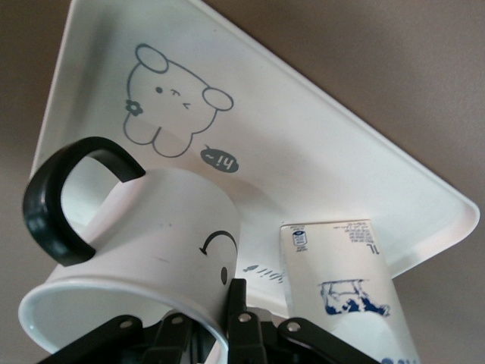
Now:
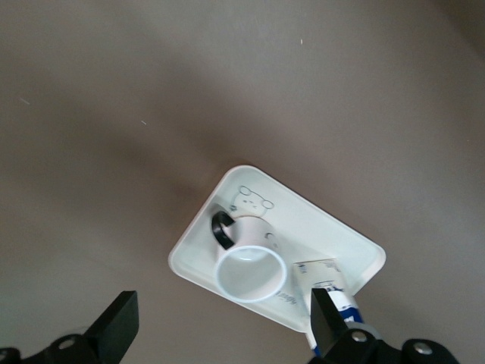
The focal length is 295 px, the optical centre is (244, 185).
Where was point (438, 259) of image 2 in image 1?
out of view
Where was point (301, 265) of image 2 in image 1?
[297, 232]
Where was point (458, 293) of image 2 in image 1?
out of view
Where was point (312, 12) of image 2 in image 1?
out of view
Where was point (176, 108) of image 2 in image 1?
out of view
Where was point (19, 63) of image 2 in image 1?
out of view
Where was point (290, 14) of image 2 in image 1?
out of view
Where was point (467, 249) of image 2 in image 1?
out of view
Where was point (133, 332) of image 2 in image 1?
on the gripper
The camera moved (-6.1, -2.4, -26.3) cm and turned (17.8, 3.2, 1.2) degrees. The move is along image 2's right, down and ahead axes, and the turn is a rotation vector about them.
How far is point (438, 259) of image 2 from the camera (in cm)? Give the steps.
Match in image 1: out of view, so can't triangulate
Estimated depth ≈ 50.0 cm
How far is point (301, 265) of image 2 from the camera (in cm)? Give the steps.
Match in image 1: (297, 232)
Lens distortion: small
Corrected for the turn = (297, 232) rotated by (-17.8, -3.2, -1.2) degrees = (287, 332)
Shift in y = 332 - 265 = 67 px
Pixels from centre = 332 - 185 = 147 px
Depth = (focal length * move down - pixels from centre * move ahead) / shift = (295 * (-2.4) - 147 * (-26.3)) / 67 = (-708 - (-3866.1)) / 67 = 3158.1 / 67 = 47.1 cm
